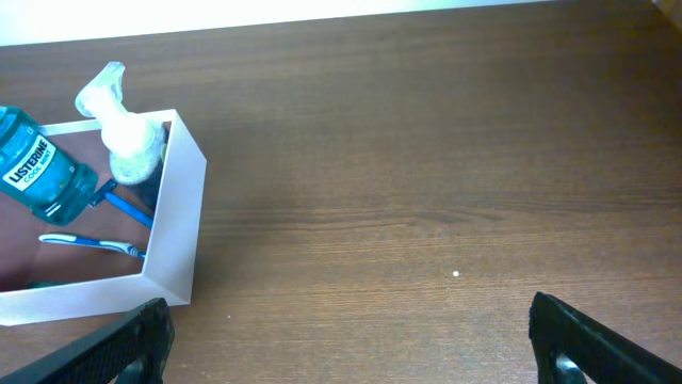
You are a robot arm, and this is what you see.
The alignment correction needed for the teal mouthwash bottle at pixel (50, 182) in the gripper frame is 32 cm to the left and 8 cm down.
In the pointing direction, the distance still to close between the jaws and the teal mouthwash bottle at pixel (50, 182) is 28 cm.
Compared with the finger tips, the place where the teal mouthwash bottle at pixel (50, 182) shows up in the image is higher.
